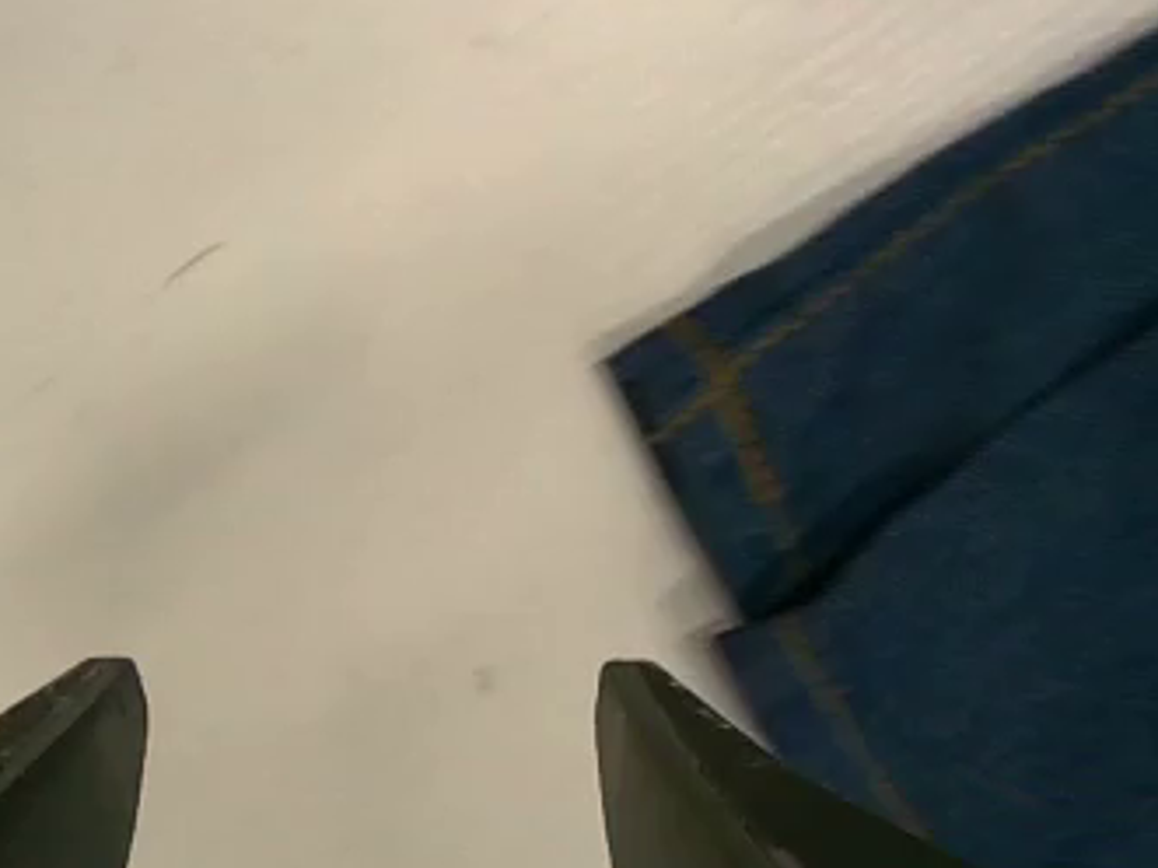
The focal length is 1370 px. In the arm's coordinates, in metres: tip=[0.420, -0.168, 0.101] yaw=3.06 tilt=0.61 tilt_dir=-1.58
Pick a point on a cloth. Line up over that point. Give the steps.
Cloth: at (1110, 484)
Spot straight below the gripper: (406, 498)
Gap right in the image ~ 0.114 m
Gap up in the image ~ 0.005 m
Image right, in the arm's axes = (cos(yaw), sin(yaw)) = (cos(3.06), sin(3.06)) = (-0.997, 0.082)
Image up, in the arm's axes = (-sin(yaw), cos(yaw)) = (-0.082, -0.997)
Move = gap right * image right + gap up * image up = 0.114 * (-0.997, 0.082) + 0.005 * (-0.082, -0.997) = (-0.114, 0.004) m
New position = tip + move = (0.420, -0.168) + (-0.114, 0.004) = (0.306, -0.164) m
Length of the move = sqrt((-0.114)**2 + 0.004**2) = 0.114 m
Lined up before moving (within 0.02 m)? 0.114 >= 0.02, so no
